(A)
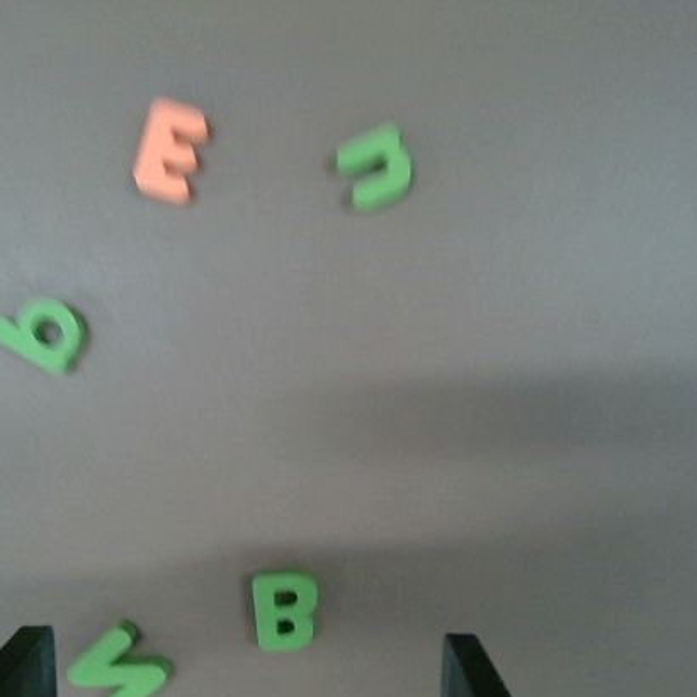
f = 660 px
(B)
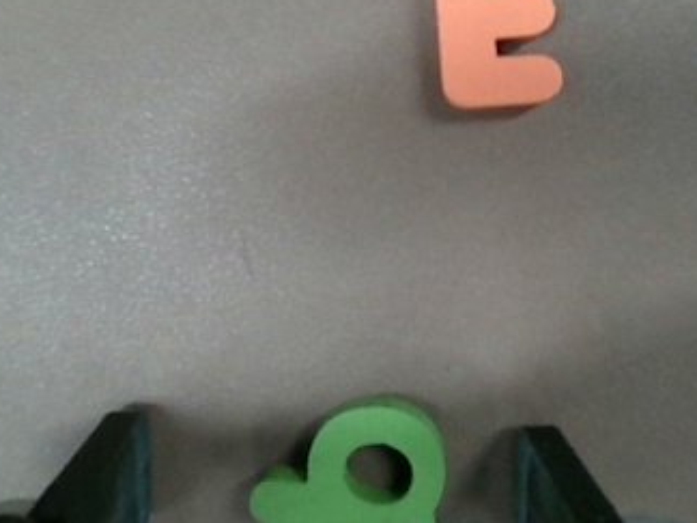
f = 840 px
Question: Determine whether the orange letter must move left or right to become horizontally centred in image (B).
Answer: left

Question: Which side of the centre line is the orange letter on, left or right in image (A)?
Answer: left

